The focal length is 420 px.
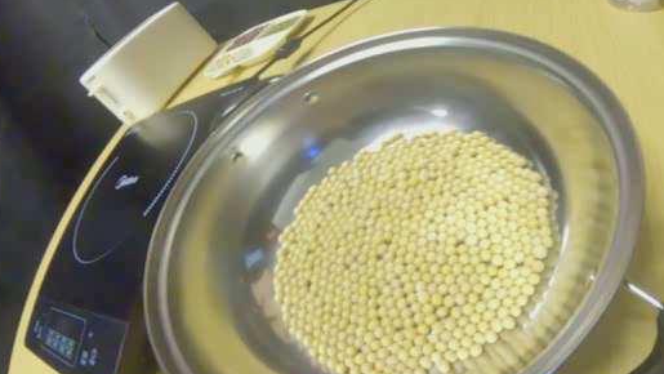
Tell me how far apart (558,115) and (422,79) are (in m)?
0.105

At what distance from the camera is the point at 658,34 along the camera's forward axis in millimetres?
290

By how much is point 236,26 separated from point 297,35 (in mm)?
221

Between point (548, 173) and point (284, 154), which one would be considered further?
point (284, 154)

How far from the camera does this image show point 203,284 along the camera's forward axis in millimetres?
260

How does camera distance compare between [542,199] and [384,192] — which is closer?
[542,199]

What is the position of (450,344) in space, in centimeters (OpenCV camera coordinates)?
(5.7, 8.9, 18.5)

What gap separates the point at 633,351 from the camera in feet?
0.462

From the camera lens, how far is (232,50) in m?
0.666

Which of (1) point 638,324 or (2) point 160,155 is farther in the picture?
(2) point 160,155

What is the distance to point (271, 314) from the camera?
0.253m

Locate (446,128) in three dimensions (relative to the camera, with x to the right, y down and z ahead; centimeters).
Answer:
(7.7, -4.8, 28.1)

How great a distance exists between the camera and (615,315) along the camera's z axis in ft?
0.519

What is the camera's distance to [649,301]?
0.141 metres

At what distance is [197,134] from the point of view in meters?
0.390

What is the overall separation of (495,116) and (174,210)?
22.5cm

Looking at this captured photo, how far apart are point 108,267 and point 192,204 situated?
0.121 meters

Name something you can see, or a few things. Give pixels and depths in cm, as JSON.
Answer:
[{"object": "pot", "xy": [390, 241], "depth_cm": 24.6}, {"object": "cooktop", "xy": [114, 235], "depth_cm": 35.2}]
